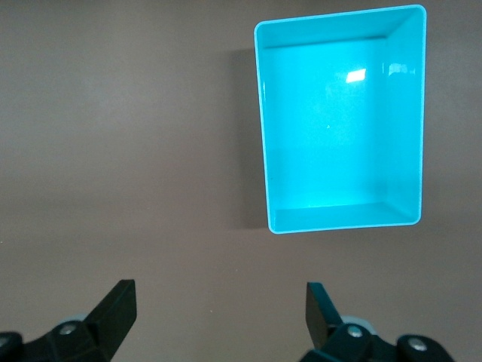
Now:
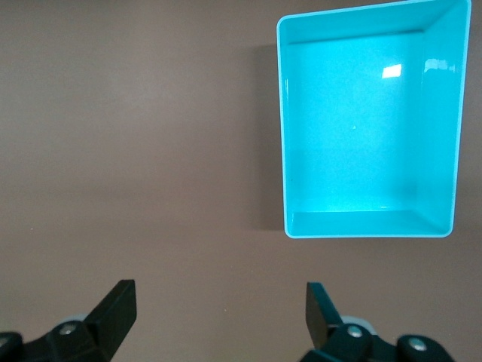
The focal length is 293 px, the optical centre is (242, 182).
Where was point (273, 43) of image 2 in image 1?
[249, 47]
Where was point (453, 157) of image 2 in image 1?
[418, 151]
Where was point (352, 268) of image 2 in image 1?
[332, 260]
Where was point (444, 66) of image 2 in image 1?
[405, 70]
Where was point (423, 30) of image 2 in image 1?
[386, 36]
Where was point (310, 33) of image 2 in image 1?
[285, 38]
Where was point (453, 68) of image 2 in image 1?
[413, 71]
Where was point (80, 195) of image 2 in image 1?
[57, 204]
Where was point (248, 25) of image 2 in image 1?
[225, 30]
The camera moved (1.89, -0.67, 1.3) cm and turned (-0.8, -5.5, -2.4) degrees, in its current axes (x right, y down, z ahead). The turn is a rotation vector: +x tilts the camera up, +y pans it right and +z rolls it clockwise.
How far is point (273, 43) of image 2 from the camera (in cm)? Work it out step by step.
In image 1: (249, 47)
Lens distortion: small
With the camera's turn undone = (249, 47) rotated by (0.8, 5.5, 2.4) degrees = (283, 42)
Parallax in x = 283 - 273 = 10 px
Pixels from centre = 283 - 242 = 41 px
Depth = (focal length * move right - pixels from centre * move ahead) / parallax = (293 * 1.89 - 41 * 1.3) / 10 = (553.77 - 53.3) / 10 = 500.47 / 10 = 50.0 cm
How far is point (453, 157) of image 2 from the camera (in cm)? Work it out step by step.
In image 1: (418, 151)
Lens distortion: small
With the camera's turn undone = (418, 151) rotated by (0.8, 5.5, 2.4) degrees = (460, 153)
Parallax in x = 460 - 453 = 7 px, too small to triangulate
Depth by eye ~ 39.8 cm
